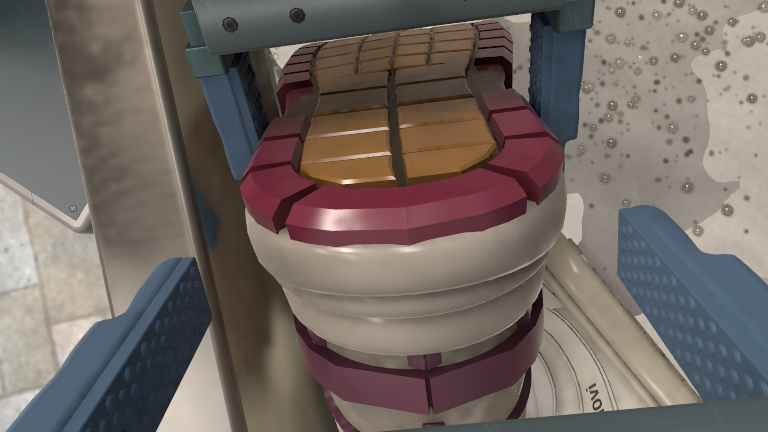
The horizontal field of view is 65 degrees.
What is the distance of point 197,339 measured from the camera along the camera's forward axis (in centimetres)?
15.8

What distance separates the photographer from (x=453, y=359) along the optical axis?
0.578ft

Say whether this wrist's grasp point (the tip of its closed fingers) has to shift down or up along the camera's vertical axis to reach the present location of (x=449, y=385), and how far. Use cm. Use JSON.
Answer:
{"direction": "down", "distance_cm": 3.6}

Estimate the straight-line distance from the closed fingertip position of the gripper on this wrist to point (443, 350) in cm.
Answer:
2.7

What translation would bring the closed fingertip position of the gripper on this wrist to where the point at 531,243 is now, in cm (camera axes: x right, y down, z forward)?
(3.2, -0.6, -0.8)

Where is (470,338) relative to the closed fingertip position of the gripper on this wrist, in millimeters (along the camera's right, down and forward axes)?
(18, 21, 5)

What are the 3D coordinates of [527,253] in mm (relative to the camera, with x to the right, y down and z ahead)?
(37, 10, 157)

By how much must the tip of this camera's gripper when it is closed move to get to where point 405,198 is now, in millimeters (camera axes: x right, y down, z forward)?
(-1, -18, -13)

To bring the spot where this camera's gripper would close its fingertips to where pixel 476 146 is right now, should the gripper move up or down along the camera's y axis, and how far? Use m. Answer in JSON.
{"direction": "up", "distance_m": 0.033}

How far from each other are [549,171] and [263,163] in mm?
84

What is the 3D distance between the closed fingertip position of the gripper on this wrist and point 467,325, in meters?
0.024

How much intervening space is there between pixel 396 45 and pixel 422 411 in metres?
0.212

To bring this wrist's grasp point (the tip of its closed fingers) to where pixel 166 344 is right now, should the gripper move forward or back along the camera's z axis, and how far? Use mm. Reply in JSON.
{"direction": "back", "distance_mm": 25}

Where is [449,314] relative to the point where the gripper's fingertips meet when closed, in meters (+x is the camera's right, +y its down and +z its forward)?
(0.012, 0.013, 0.000)

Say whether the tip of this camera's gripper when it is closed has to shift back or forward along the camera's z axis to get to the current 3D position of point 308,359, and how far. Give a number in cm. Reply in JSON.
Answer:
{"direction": "forward", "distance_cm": 3.2}

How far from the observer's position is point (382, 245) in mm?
147

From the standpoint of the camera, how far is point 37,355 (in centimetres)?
114.2

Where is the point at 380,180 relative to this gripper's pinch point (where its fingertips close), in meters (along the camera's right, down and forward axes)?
(-0.007, -0.023, 0.000)

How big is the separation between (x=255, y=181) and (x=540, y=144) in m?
0.081

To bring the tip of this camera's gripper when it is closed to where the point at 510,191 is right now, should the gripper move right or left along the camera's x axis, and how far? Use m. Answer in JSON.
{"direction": "right", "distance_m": 0.025}
